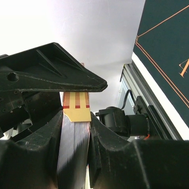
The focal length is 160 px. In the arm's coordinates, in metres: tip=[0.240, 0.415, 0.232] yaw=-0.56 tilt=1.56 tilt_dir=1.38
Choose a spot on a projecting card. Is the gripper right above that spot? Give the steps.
Projecting card: pixel (76, 110)
Spot straight below the gripper: (75, 113)
Error right in the image ~ 0.028 m
Error up in the image ~ -0.004 m
Image right, in the arm's axes = (cos(yaw), sin(yaw)) = (cos(-0.56), sin(-0.56)) = (0.847, -0.531)
Image up, in the arm's axes = (-sin(yaw), cos(yaw)) = (0.531, 0.847)
Move = error right * image right + error up * image up = 0.028 * (0.847, -0.531) + (-0.004) * (0.531, 0.847) = (0.022, -0.018) m
New position = tip + move = (0.240, 0.415) + (0.022, -0.018) = (0.262, 0.397) m
Length of the move = sqrt(0.022**2 + (-0.018)**2) = 0.028 m
Lined up (within 0.02 m)? 0.028 >= 0.02, so no
